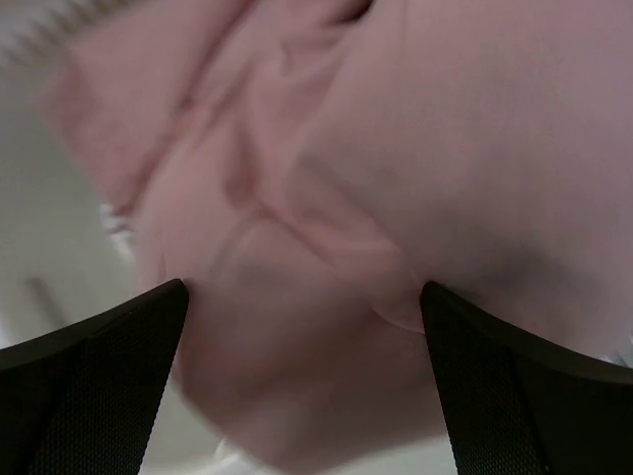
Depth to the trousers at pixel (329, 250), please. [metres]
I'd say 0.141 m.

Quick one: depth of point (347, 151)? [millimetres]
133 mm.

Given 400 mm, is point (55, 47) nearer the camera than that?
yes

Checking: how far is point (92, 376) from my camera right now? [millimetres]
It's about 88 mm away.

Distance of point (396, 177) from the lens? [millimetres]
131 mm.

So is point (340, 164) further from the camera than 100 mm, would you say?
yes

